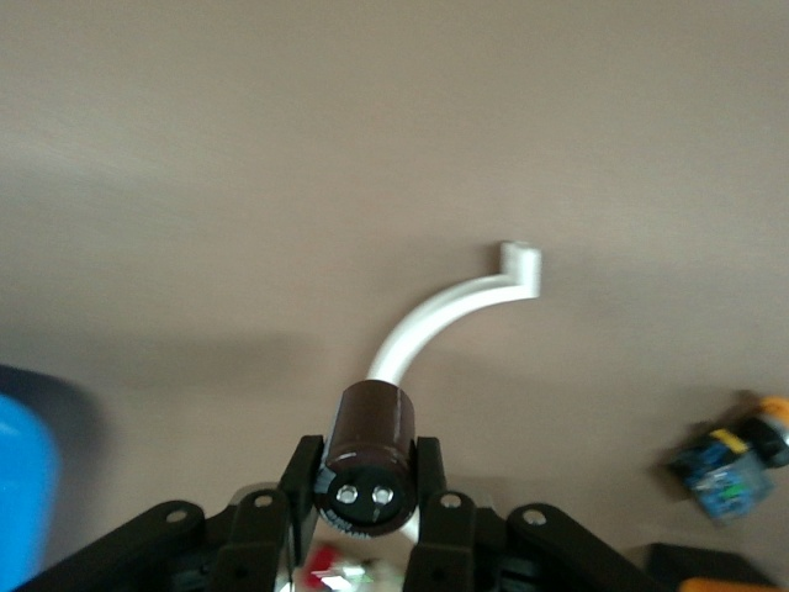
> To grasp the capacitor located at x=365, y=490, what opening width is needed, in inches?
roughly 1.0 inches
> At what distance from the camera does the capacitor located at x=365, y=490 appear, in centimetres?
roughly 13.7 centimetres
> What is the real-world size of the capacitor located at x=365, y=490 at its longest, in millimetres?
roughly 55 millimetres
